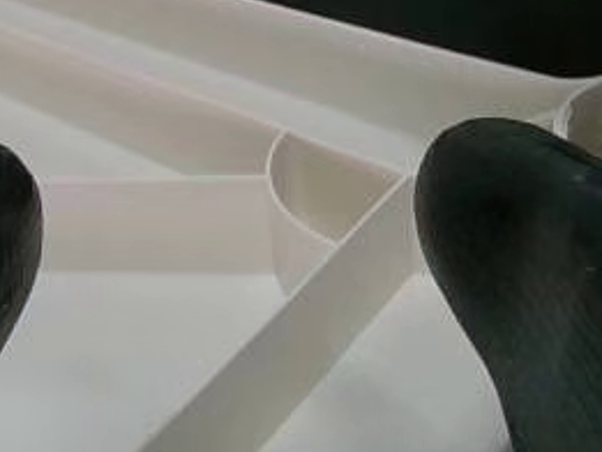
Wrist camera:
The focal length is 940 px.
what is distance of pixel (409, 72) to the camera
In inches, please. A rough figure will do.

10 inches or so.

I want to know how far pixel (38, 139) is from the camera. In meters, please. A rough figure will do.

Maybe 0.29 meters.

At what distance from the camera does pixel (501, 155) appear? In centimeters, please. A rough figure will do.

Approximately 9 centimeters.

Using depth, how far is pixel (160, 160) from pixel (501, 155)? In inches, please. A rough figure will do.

About 7 inches, straight-line.

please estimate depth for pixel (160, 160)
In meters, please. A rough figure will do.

0.27 meters.

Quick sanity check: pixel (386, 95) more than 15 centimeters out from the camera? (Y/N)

Y

